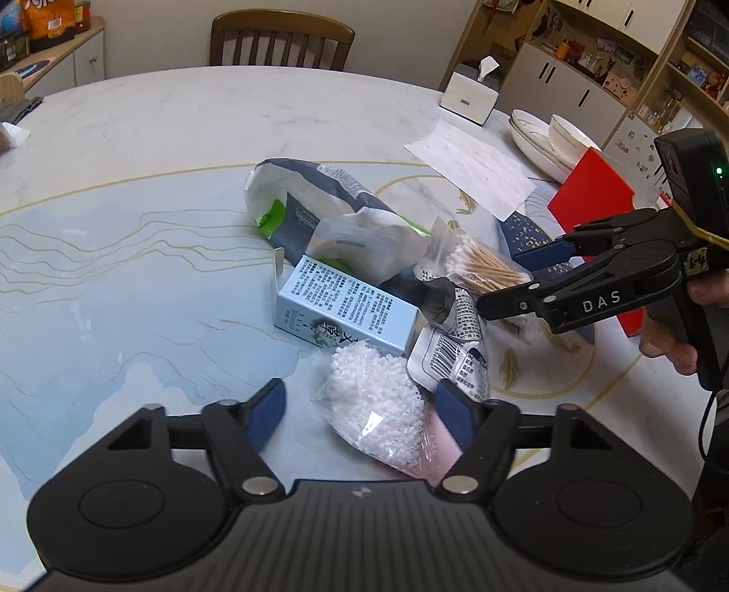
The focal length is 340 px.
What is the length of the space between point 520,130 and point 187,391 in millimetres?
548

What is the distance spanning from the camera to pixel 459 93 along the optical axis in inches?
18.86

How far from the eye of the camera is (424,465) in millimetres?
154

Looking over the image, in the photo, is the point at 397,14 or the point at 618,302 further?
the point at 397,14

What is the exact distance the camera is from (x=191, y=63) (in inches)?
31.35

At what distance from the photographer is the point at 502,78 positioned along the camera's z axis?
2096mm

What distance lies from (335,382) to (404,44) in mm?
1344

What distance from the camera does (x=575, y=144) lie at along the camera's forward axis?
1.336ft

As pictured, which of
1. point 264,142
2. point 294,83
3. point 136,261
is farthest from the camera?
point 294,83

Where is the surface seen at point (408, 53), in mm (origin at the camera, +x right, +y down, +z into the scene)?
(184, -967, 1047)

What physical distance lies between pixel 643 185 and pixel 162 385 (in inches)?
25.51

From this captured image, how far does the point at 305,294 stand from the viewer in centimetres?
17.1

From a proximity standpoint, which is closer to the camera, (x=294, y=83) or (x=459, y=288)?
(x=459, y=288)

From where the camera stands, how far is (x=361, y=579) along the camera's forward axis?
38 millimetres

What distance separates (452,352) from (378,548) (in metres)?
0.140

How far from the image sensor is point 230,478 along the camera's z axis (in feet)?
0.204

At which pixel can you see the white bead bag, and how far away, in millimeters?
[383, 401], 155 millimeters

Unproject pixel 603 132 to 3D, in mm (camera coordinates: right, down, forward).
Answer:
(1507, -1066, 1521)
